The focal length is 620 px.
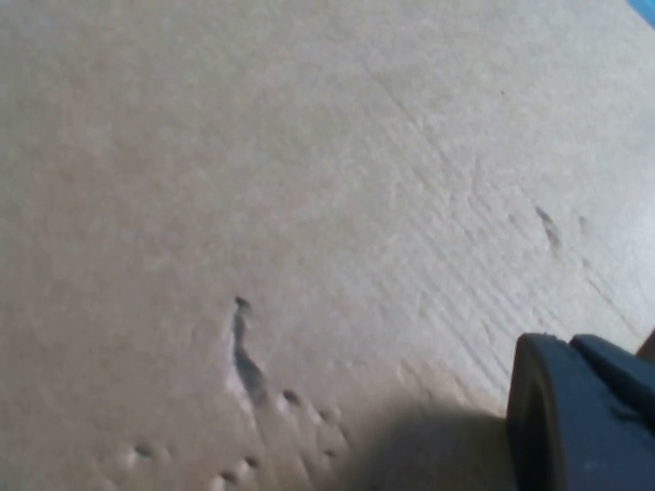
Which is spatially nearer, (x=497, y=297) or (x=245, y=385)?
(x=245, y=385)

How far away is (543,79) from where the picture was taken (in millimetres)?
163

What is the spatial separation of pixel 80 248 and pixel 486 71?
0.109m

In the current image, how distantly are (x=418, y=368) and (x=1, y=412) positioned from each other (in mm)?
59

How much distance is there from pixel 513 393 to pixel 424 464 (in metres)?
0.022

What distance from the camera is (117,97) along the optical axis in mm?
102

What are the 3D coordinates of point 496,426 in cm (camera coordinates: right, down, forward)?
(2.7, 2.8, 10.1)

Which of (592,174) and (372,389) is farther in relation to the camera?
(592,174)

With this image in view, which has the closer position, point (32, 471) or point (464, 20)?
point (32, 471)

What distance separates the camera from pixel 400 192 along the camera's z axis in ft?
0.390

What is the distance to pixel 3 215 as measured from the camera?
0.277ft

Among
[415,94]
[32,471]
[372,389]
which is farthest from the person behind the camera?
[415,94]

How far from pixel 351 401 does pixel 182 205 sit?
0.130ft

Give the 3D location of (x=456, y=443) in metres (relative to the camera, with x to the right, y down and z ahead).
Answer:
(0.020, 0.029, 0.096)

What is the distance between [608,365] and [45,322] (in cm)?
7.6

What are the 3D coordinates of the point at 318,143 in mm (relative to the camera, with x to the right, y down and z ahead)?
(-2, -20, 117)

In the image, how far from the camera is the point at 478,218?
0.408 ft

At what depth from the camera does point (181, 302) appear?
0.290ft

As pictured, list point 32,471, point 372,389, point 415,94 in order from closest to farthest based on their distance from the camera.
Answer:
point 32,471
point 372,389
point 415,94

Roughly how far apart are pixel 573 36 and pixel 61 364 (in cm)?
16.6

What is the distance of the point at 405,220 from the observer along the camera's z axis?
0.379ft

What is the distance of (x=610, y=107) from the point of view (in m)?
0.169

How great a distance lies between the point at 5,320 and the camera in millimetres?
77
